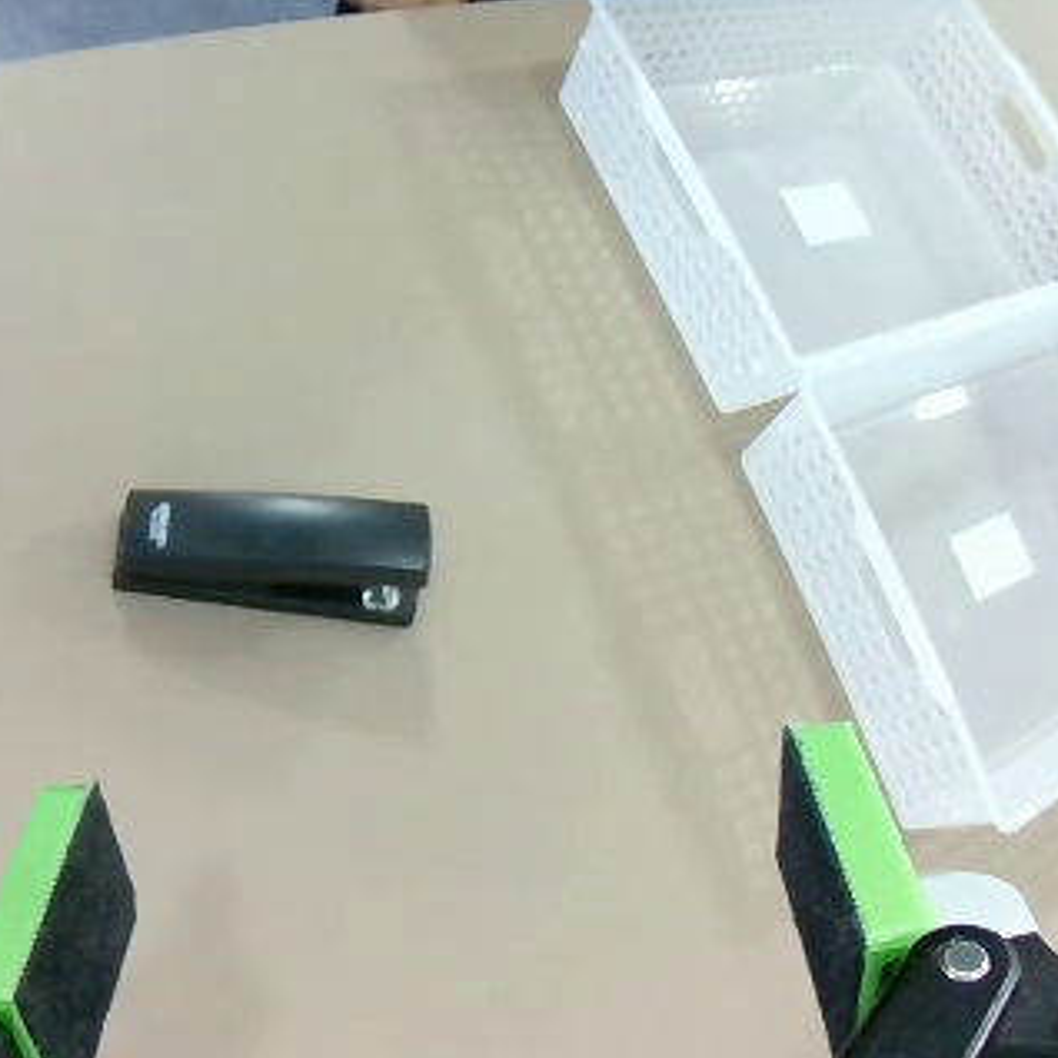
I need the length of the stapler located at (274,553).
roughly 4.4 inches
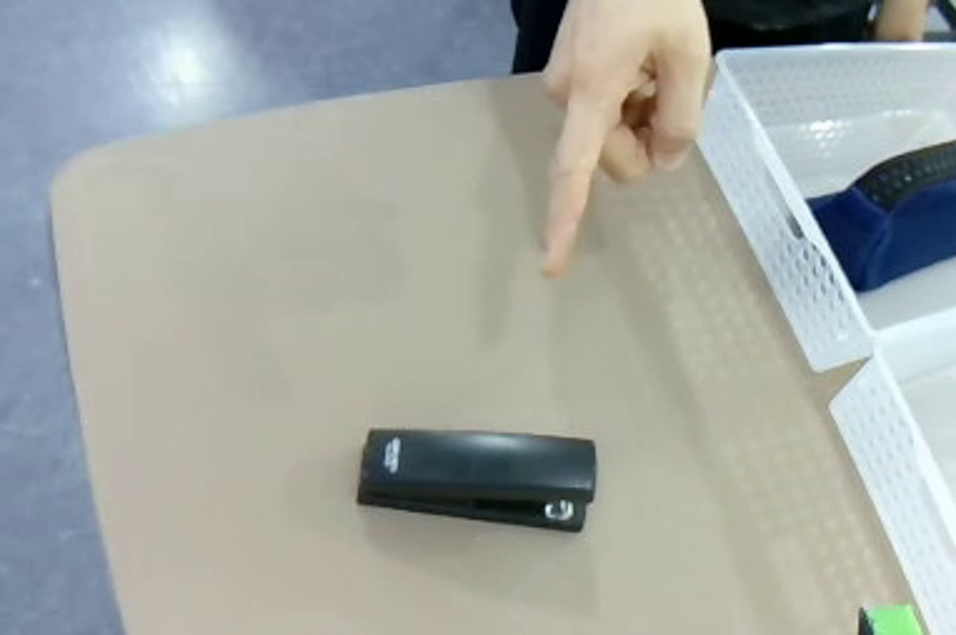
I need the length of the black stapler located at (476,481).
roughly 4.4 inches
